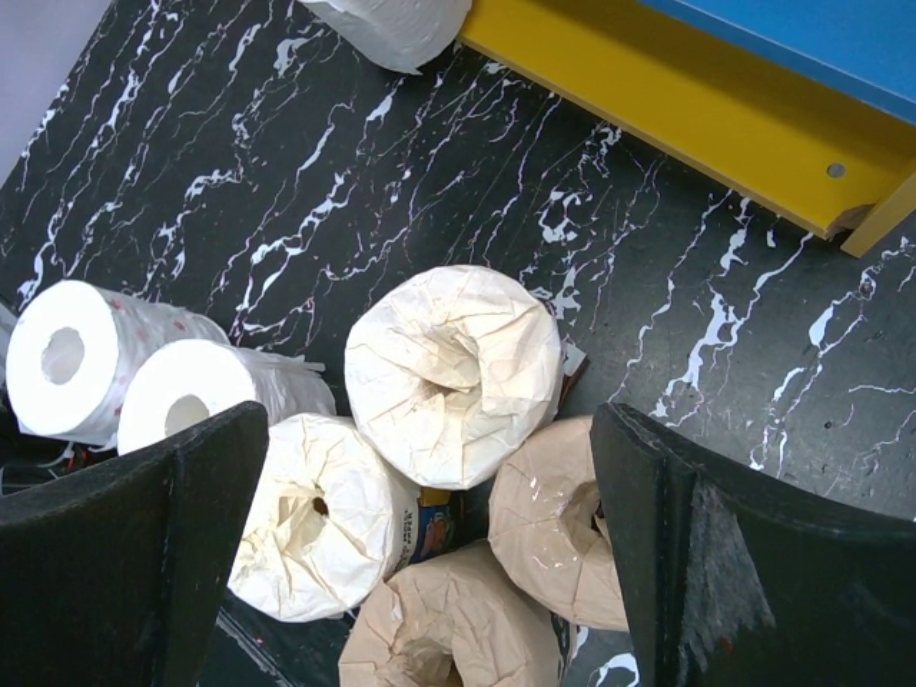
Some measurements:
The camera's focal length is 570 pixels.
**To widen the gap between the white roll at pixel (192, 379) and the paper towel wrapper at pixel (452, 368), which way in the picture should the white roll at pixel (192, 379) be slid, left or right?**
Left

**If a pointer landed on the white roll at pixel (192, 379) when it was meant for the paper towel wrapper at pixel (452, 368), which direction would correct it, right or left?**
Right

